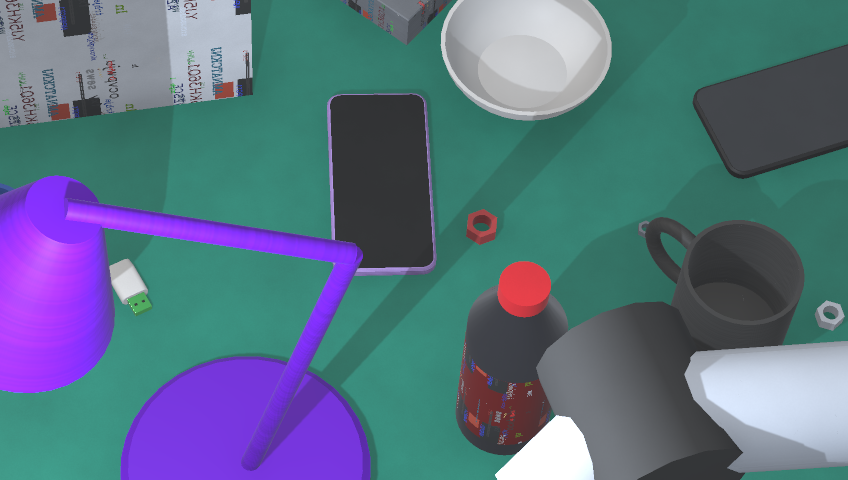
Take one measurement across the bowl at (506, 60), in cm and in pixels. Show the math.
Physical size ≈ 11.3 cm
Edge pixels: (444, 60), (610, 60)
Size in the image = 610 - 444 = 166 px
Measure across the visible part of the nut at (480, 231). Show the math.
Physical size ≈ 2.4 cm
Edge pixels: (479, 244), (483, 209)
Size in the image = √((483 - 479)² + (244 - 209)²) = 35 px
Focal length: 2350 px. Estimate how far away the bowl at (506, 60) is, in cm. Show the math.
Distance = focal length × physical size / size in the image = 2350 × 11.3 / 166 = 160.0 cm
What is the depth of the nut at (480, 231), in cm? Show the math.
Distance = focal length × physical size / size in the image = 2350 × 2.4 / 35 = 161.1 cm
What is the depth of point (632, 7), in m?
1.666
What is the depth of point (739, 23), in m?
1.663
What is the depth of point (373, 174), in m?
1.572
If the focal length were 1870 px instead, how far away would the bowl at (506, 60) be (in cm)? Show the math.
Distance = focal length × physical size / size in the image = 1870 × 11.3 / 166 = 127.3 cm
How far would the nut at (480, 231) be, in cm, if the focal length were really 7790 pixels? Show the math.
Distance = focal length × physical size / size in the image = 7790 × 2.4 / 35 = 534.2 cm
